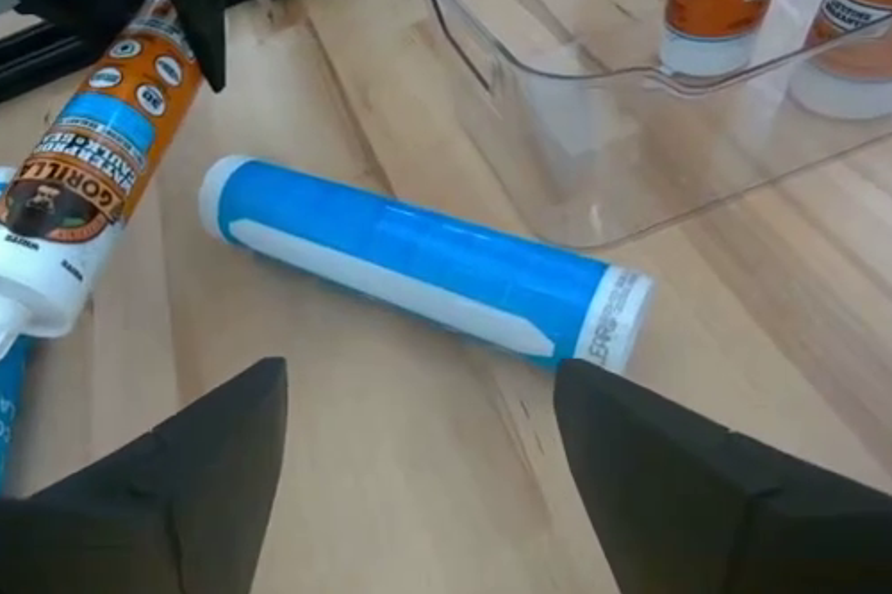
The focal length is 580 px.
The blue tube at x=502, y=288 and the nozzle at x=2, y=316 are 19.5 cm apart.
